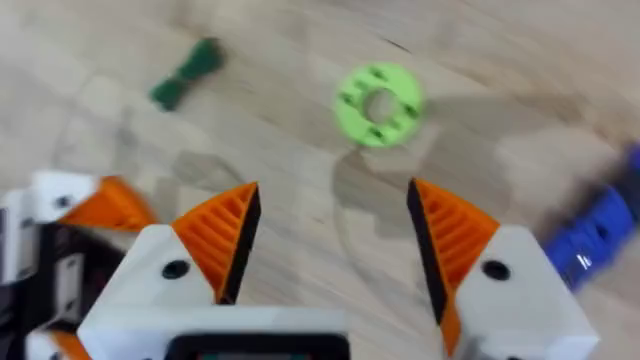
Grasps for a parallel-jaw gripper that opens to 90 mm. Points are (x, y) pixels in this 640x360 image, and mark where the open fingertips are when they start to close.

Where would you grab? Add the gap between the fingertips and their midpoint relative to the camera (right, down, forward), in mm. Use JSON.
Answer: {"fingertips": [[360, 67], [410, 134]], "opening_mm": 90, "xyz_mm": [65, -80, 392]}

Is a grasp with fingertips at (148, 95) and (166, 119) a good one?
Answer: No

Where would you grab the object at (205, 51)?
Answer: [[188, 38], [220, 85]]

